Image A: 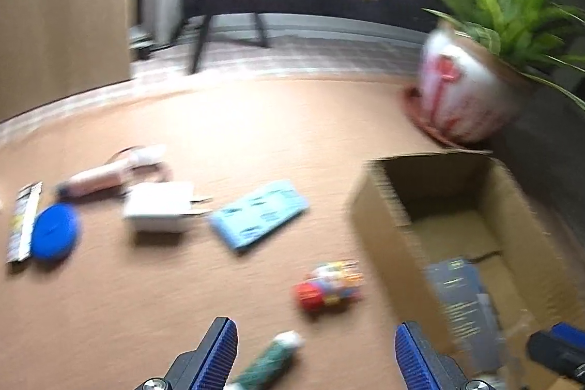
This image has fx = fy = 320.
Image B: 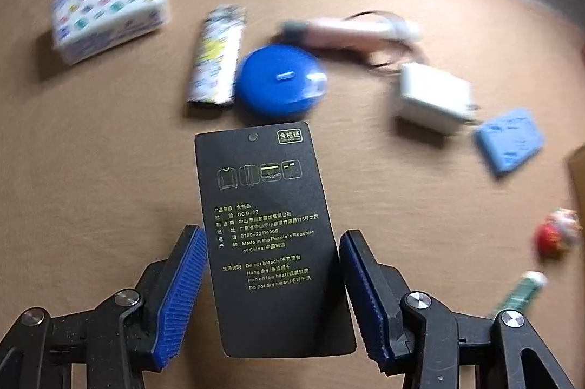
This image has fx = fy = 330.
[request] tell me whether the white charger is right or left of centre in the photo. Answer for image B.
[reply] right
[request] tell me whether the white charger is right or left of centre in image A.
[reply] left
